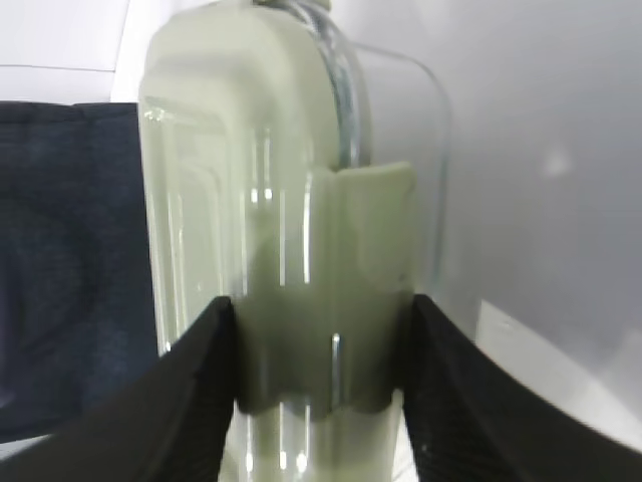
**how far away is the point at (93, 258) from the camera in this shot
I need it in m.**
0.310 m

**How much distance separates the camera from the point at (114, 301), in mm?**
319 mm

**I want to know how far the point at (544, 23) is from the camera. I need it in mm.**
108 mm

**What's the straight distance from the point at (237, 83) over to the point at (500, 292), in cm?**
8.3 cm

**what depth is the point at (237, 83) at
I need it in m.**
0.103 m

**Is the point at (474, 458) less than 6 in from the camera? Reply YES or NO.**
YES

